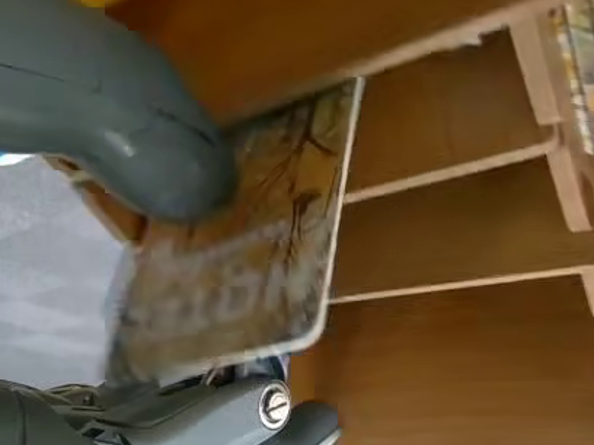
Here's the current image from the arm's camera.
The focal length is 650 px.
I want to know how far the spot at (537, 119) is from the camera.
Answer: 12.5 centimeters.
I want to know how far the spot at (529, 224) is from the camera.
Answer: 14.7 centimeters.
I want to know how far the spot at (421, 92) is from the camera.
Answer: 14.1 centimeters.
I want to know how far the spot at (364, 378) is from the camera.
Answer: 23.8 centimeters.
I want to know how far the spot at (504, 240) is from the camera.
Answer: 14.9 centimeters.
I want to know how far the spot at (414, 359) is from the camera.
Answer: 23.0 centimeters.
